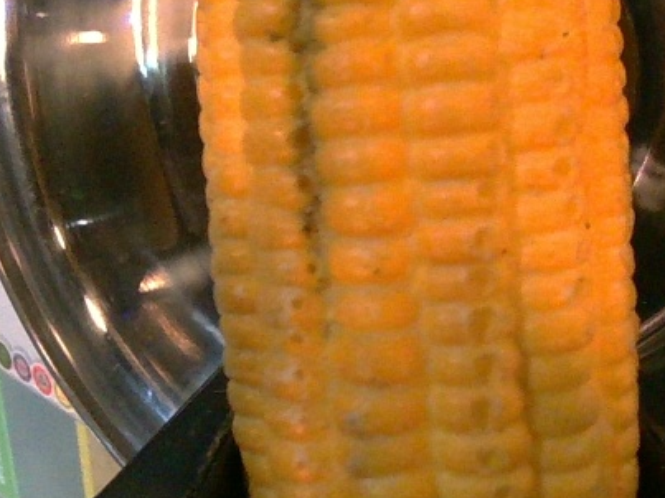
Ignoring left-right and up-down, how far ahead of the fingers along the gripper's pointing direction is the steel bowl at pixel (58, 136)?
114 mm
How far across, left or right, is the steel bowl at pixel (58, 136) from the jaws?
left by 106 mm
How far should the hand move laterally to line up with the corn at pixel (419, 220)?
left by 3 mm
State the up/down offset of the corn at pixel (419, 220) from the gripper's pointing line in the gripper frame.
up by 38 mm
